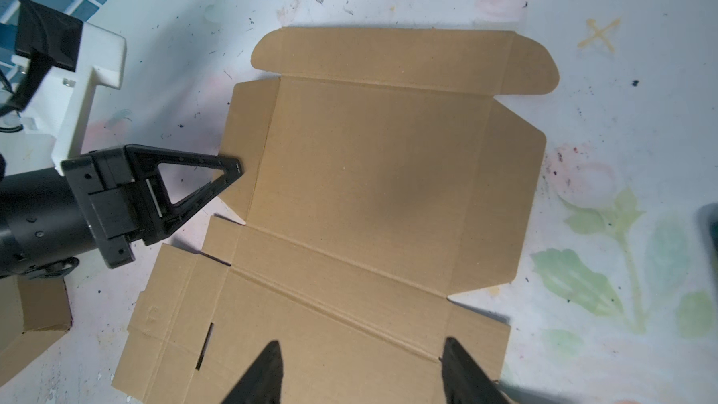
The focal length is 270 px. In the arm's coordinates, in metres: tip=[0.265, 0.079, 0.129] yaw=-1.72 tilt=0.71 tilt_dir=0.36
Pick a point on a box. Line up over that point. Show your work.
Box: pixel (380, 196)
Spot straight below the gripper: (416, 292)
Error right in the picture ~ -0.027 m
Error up in the picture ~ 0.069 m
Picture right, in the arm's axes = (cos(yaw), sin(yaw)) = (cos(-1.72), sin(-1.72)) = (-0.149, -0.989)
Picture up, in the arm's axes = (-sin(yaw), cos(yaw)) = (0.989, -0.149)
Move = error right * picture right + error up * picture up = -0.027 * (-0.149, -0.989) + 0.069 * (0.989, -0.149) = (0.072, 0.016) m
Target = tip + move = (0.265, 0.079) + (0.072, 0.016) = (0.337, 0.095) m
Length of the move = sqrt(0.072**2 + 0.016**2) = 0.074 m
Already lined up (within 0.02 m)? 0.074 >= 0.02, so no
